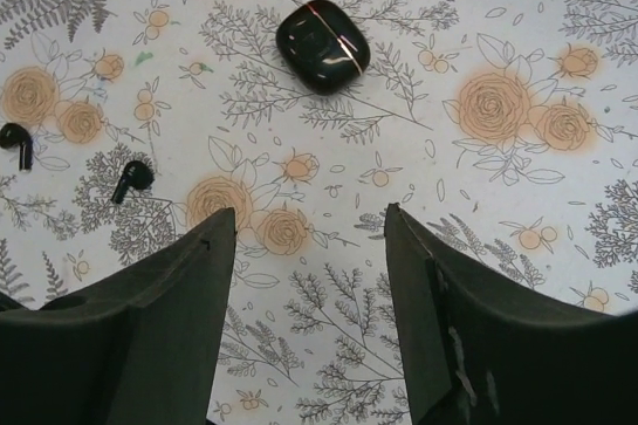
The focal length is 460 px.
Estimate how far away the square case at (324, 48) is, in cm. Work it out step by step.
Actual size: about 5.2 cm
Endpoints: (295, 11), (351, 82)
Size in the image = sqrt((351 - 295)^2 + (82 - 11)^2) = 90 px
Distance from the camera = focal length * actual size / size in the image = 460 * 5.2 / 90 = 26.6 cm
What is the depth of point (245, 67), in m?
0.283
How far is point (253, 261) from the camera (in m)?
0.269
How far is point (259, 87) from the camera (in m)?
0.281
